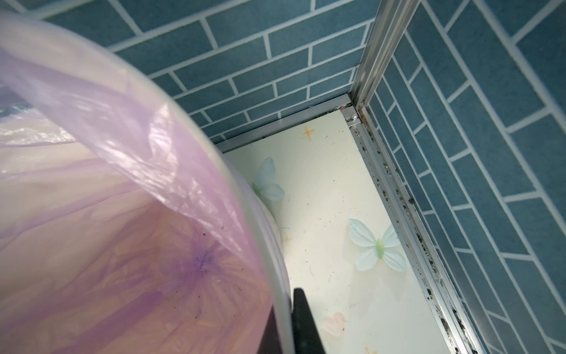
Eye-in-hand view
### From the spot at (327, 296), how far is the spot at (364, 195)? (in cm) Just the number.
17.8

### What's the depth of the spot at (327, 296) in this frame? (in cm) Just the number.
33.7

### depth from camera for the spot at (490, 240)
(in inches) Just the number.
10.6

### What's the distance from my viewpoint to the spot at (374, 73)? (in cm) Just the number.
35.8

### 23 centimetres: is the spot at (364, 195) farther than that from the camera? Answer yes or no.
Yes

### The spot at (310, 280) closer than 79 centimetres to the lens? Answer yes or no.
Yes

